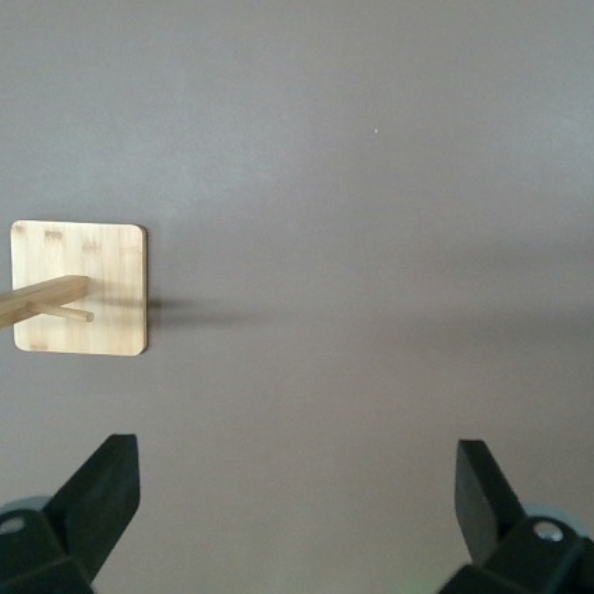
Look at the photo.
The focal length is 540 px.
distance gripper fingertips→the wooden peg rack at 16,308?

0.445 m

